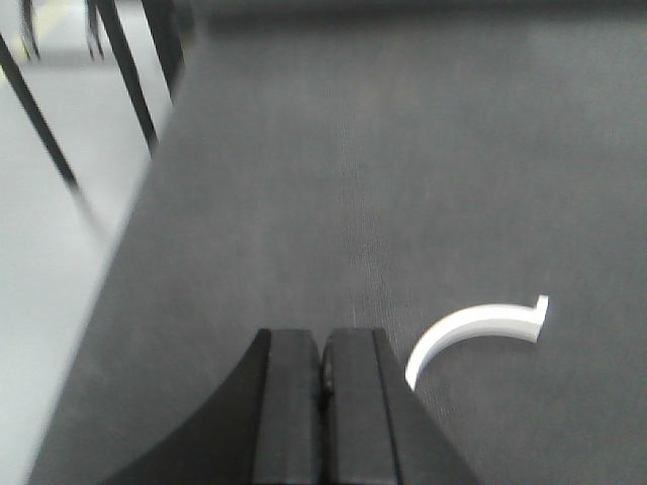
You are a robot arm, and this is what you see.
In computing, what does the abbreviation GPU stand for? graphics processing unit
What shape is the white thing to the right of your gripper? a curved arc
How much further away from here is pixel (342, 113) than the PVC pipe @ (474, 329)? Report lengths in centimeters. Return JSON. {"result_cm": 23.2}
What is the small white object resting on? a dark grey surface
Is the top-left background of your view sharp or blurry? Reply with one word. blurry
I want to know how far pixel (29, 271) is from the camera. Report lengths in centimeters. Return JSON. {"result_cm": 139.4}
